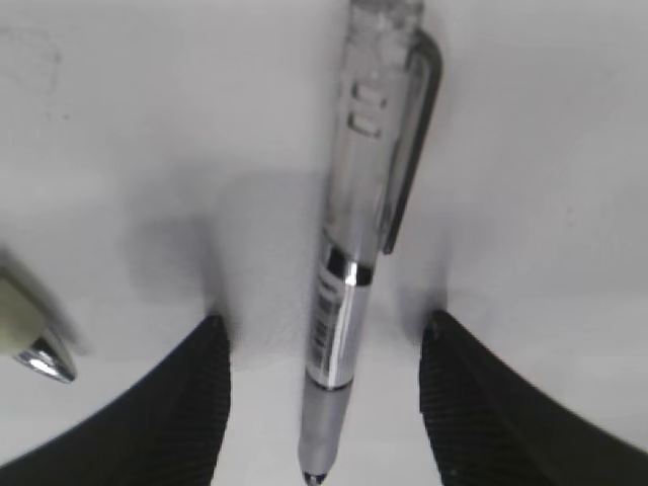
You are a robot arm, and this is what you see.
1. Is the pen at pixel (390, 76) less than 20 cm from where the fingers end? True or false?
True
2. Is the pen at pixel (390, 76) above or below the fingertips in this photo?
Above
